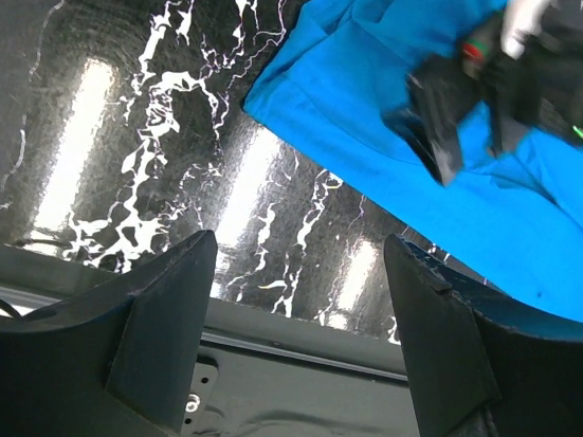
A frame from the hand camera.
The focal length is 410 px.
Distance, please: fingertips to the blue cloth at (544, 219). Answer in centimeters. 36.1 centimeters away.
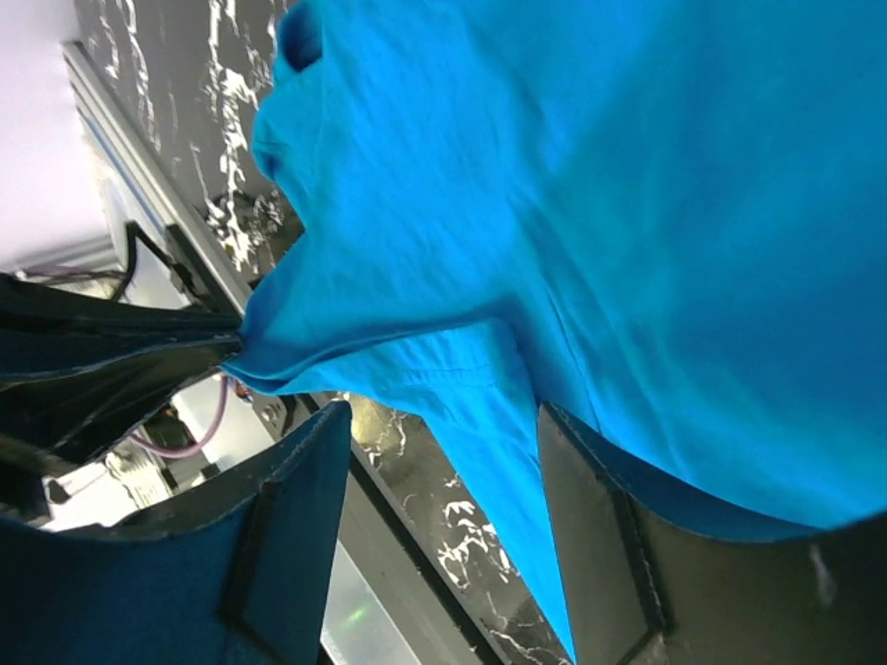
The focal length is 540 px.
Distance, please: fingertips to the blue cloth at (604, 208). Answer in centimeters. 6.8 centimeters away.
